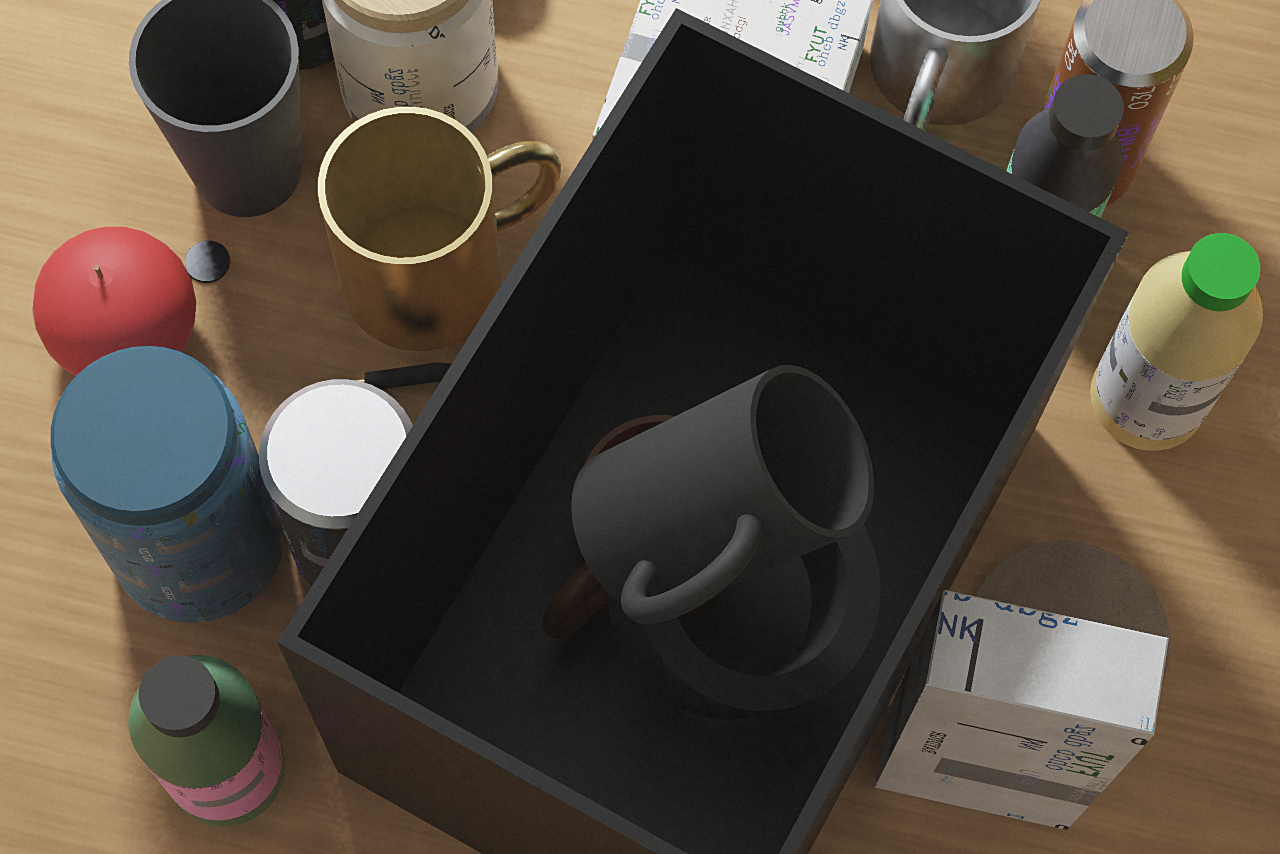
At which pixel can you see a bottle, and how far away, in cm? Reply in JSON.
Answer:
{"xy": [1179, 343], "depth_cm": 105.6}

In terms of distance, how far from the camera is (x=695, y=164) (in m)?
1.09

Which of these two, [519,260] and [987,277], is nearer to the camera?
[519,260]

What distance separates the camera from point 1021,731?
0.96 metres

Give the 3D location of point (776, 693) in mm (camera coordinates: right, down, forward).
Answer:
(55, 108, 1001)

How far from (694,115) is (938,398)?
20.2 centimetres

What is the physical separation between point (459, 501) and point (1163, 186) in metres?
0.40

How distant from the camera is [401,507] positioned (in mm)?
948

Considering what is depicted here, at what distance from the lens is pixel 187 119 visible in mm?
1176

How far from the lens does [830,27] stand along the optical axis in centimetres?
117.7

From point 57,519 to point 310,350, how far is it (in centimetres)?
14.1

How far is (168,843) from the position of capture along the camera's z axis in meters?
1.09

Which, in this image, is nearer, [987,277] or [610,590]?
[610,590]

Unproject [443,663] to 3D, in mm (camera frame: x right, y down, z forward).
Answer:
(-89, 107, 1117)

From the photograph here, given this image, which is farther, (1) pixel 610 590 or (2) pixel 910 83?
(2) pixel 910 83

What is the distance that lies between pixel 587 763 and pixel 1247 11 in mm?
506

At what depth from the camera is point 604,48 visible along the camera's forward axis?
4.035ft

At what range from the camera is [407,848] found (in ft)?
3.58
